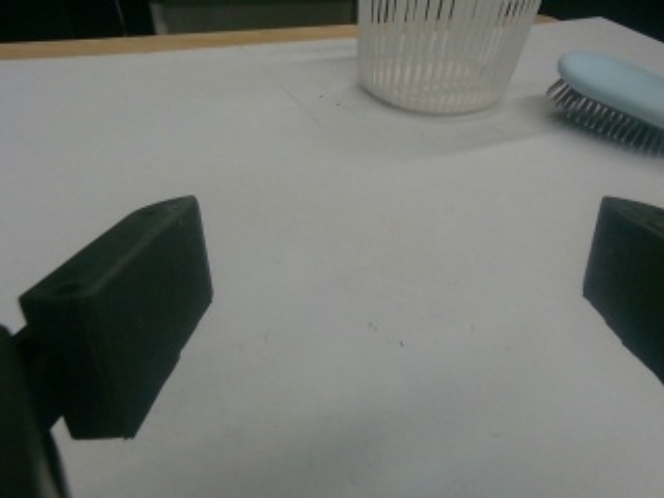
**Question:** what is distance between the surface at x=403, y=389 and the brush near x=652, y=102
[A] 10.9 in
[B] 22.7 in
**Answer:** A

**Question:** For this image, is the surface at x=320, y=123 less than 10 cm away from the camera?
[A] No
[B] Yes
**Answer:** A

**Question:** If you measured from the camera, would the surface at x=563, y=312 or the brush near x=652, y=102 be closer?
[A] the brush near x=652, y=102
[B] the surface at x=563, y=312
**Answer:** B

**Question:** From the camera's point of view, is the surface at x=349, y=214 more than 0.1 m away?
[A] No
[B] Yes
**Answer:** B

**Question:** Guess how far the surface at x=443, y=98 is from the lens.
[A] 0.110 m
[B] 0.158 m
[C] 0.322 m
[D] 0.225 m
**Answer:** C

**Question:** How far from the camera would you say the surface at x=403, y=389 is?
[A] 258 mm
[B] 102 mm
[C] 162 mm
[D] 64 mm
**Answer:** C

